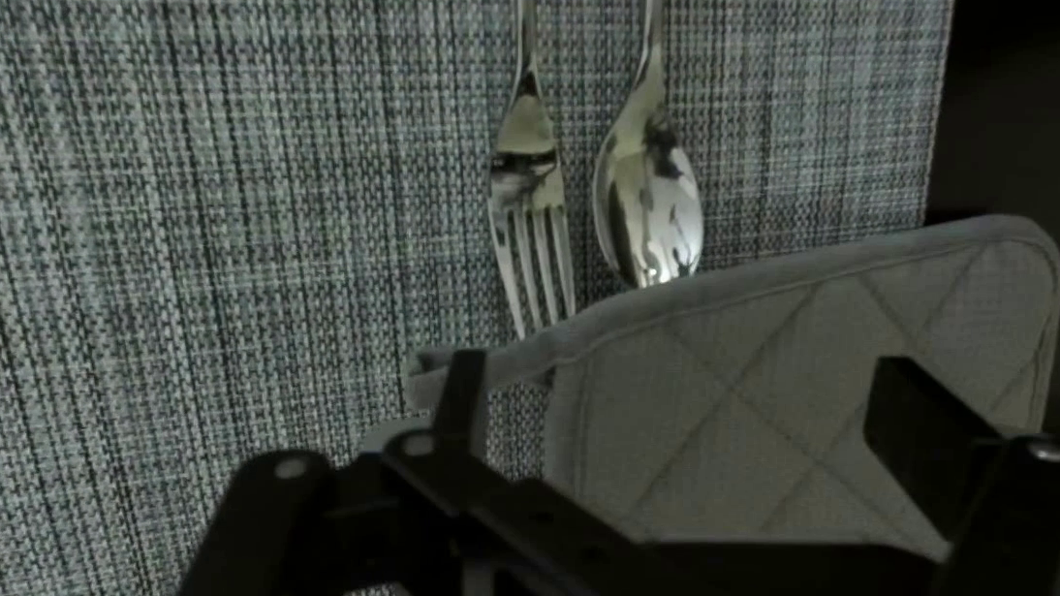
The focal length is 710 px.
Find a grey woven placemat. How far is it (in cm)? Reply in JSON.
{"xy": [207, 118], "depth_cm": 17.1}
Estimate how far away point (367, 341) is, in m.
0.20
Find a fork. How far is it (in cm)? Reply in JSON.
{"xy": [525, 172], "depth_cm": 19.4}
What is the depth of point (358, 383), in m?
0.20
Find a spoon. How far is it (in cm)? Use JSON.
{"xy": [646, 198], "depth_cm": 19.6}
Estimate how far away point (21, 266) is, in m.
0.17
